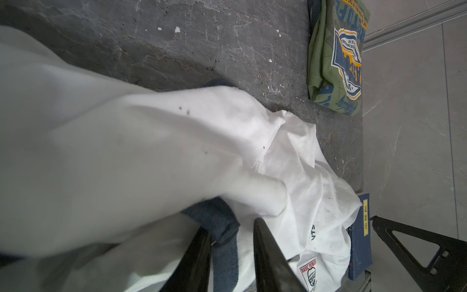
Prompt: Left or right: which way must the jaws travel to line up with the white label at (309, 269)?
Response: I'm going with right.

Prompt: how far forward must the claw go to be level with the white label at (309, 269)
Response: Approx. 7.6 cm.

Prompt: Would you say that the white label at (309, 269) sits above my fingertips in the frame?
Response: No.

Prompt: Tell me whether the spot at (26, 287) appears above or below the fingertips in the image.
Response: The spot at (26, 287) appears below the fingertips in the image.

